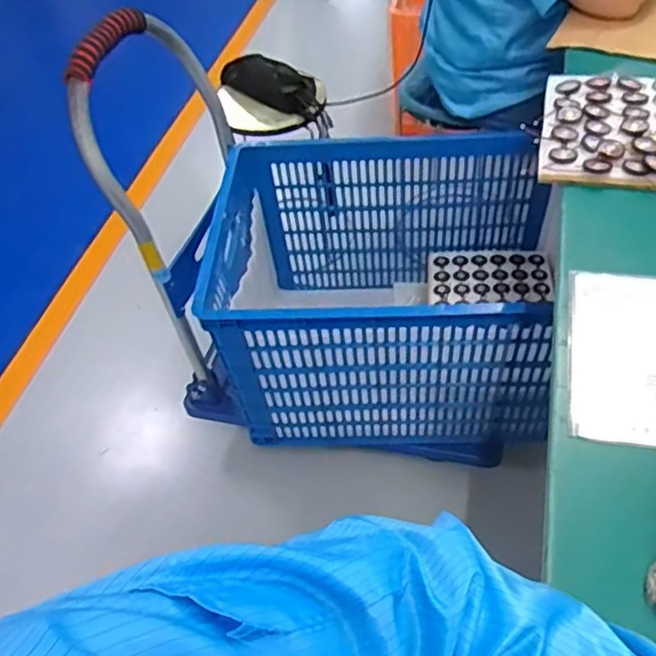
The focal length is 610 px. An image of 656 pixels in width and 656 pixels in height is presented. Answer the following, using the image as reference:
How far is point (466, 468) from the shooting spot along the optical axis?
123.6 cm

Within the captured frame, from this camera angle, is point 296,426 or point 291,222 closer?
point 296,426

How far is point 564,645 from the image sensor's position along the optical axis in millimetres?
291

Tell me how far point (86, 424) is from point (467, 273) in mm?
991

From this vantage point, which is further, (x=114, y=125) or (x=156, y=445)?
(x=114, y=125)

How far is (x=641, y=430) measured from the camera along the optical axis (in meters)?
0.523

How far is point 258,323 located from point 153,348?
70.4cm

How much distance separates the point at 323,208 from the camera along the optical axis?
4.425 feet

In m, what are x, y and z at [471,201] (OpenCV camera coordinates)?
(0.305, -0.260, 1.310)

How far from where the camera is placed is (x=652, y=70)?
0.904m

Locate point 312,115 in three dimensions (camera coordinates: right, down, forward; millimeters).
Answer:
(-33, -493, 1522)

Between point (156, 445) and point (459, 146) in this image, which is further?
point (156, 445)

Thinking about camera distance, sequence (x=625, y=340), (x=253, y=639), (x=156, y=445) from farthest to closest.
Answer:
(x=156, y=445) → (x=625, y=340) → (x=253, y=639)

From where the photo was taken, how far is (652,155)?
751 millimetres

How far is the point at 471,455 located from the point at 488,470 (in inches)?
1.81

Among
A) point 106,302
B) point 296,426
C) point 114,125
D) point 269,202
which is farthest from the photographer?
point 114,125

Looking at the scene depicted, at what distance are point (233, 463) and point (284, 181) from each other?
646 mm

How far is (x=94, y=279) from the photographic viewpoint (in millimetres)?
1800

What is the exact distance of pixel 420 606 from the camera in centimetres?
29.4

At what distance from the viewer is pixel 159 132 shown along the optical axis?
7.232 ft

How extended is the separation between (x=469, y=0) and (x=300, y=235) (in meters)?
0.553

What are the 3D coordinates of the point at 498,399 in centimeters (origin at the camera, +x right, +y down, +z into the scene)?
(31.2, 13.4, 108.7)

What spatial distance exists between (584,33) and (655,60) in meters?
0.130
